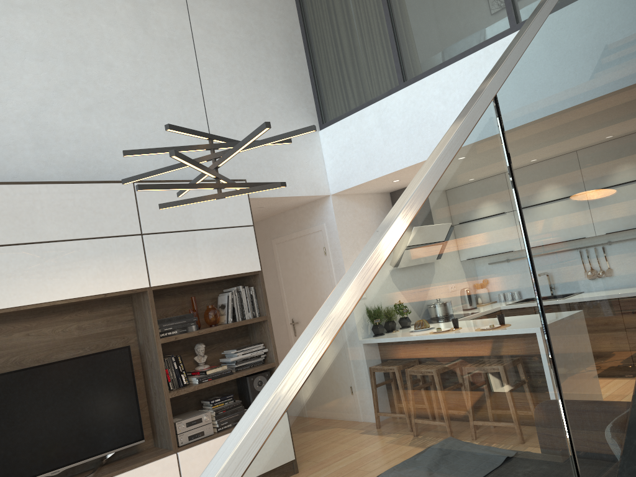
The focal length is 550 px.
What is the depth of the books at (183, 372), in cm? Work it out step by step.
Opposite edges: (178, 355), (187, 385)
Real size ≈ 23.5 cm
Apparent size = √((187 − 178)² + (385 − 355)²) = 31 px
Distance from the camera = focal length × real size / apparent size = 550 × 23.5 / 31 = 416.9 cm
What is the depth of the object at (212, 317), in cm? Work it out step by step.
Opposite edges: (211, 305), (211, 326)
Real size ≈ 17.5 cm
Apparent size = 326 − 305 = 21 px
Distance from the camera = focal length × real size / apparent size = 550 × 17.5 / 21 = 458.3 cm
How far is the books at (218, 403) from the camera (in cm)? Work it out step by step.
Opposite edges: (202, 407), (234, 399)
Real size ≈ 26.6 cm
Apparent size = √((234 − 202)² + (407 − 399)²) = 33 px
Distance from the camera = focal length × real size / apparent size = 550 × 26.6 / 33 = 443.3 cm
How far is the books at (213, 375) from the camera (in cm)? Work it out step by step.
Opposite edges: (188, 381), (233, 372)
Real size ≈ 35.5 cm
Apparent size = √((233 − 188)² + (381 − 372)²) = 46 px
Distance from the camera = focal length × real size / apparent size = 550 × 35.5 / 46 = 424.5 cm
